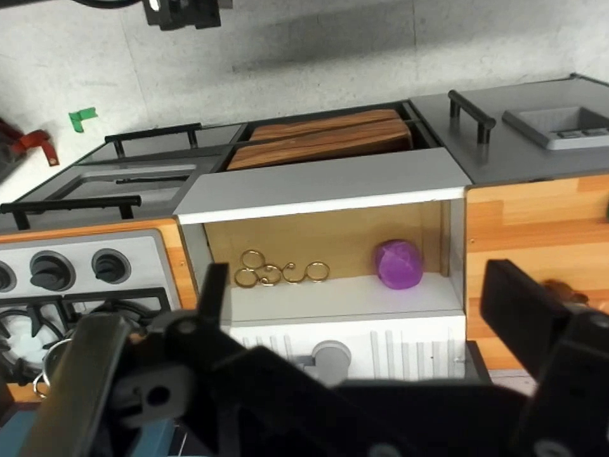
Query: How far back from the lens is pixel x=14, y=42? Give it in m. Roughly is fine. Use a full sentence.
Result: From where the picture was taken, pixel x=14, y=42 is about 1.04 m away.
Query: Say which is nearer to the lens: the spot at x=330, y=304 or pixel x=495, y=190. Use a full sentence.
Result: Of the two, the spot at x=330, y=304 and pixel x=495, y=190, the one nearest the camera is pixel x=495, y=190.
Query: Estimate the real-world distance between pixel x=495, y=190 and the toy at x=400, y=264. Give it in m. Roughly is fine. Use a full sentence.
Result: The estimated distance from the toy at x=400, y=264 to pixel x=495, y=190 is 0.16 m.
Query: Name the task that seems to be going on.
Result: Manipulating objects in a toy kitchen
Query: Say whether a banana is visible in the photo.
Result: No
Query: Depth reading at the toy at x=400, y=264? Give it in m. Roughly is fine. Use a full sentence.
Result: The estimated depth of the toy at x=400, y=264 from the camera is 0.63 m.
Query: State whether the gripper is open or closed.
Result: The gripper is open.
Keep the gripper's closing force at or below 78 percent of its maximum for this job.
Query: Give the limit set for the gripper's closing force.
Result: 78 percent of maximum
